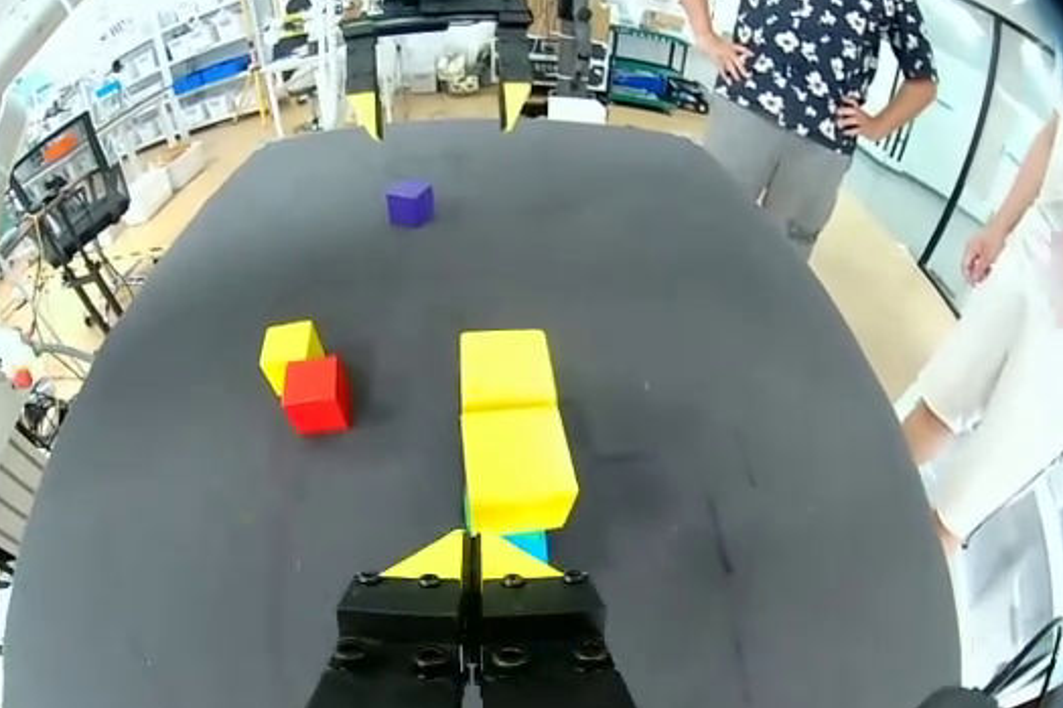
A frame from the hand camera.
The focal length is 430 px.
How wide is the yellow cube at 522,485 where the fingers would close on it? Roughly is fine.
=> Looks like 0.03m.
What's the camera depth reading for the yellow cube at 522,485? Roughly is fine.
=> The depth is 0.11m.
